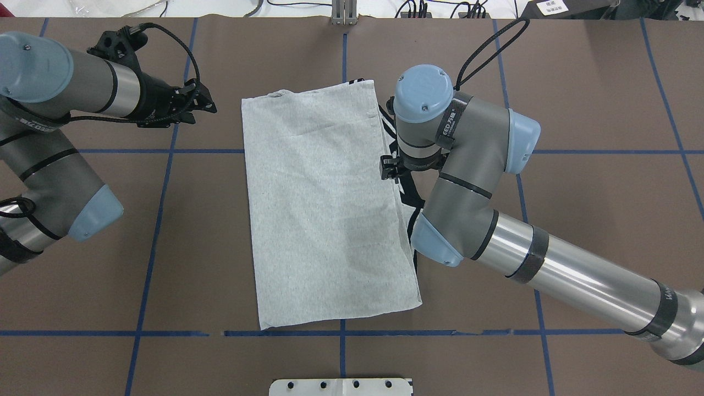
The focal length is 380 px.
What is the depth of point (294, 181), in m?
0.865
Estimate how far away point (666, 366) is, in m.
0.743
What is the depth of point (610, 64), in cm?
99.3
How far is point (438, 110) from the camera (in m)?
0.493
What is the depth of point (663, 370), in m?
0.741
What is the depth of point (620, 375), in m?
0.737
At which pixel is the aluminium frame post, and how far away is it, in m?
(343, 12), 0.993 m
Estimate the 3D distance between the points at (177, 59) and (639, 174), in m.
1.156
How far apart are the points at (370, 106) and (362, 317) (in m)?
0.484
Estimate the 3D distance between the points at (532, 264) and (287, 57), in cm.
78.1
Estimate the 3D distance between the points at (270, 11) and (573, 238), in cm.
104.9
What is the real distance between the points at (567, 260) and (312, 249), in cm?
48.3
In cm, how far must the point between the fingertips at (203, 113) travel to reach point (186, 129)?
20.5
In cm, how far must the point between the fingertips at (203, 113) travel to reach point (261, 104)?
20.7
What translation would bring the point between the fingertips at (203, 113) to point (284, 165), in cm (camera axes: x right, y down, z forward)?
13.0, 8.8, 14.1
